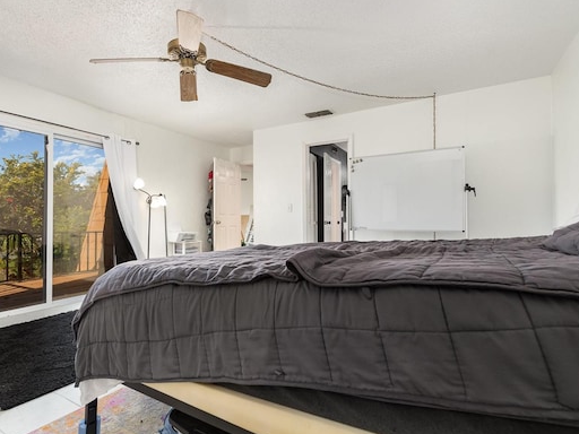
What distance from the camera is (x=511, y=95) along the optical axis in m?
3.56

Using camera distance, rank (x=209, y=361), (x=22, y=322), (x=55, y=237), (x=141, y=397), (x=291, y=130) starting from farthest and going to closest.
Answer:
(x=291, y=130) > (x=55, y=237) > (x=22, y=322) > (x=141, y=397) > (x=209, y=361)

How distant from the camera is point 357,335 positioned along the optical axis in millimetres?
826

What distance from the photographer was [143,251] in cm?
443

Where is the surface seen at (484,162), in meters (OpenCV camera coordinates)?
(2.16, -0.62, 3.71)

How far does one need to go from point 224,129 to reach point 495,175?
3692mm

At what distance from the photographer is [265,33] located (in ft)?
8.14

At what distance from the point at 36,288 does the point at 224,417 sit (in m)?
3.66

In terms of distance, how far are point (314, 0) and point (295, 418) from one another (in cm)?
236

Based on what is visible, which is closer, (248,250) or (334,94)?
(248,250)

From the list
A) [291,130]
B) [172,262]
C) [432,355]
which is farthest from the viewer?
[291,130]

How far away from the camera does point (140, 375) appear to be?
3.72 feet

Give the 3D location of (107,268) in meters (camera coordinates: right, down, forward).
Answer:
(-2.53, 0.71, 4.35)

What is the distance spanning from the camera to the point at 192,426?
1.16 m

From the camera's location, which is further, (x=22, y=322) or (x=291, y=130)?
(x=291, y=130)

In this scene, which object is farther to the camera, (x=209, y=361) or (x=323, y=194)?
(x=323, y=194)

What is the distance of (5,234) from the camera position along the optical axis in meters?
3.28

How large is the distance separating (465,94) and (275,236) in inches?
121

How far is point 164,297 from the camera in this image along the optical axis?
1.11 metres

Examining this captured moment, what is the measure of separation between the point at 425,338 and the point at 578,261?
592 mm

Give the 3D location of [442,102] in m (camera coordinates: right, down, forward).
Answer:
(1.79, -1.36, 3.88)

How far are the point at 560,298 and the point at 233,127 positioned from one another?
4723 mm

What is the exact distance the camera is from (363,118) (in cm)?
435
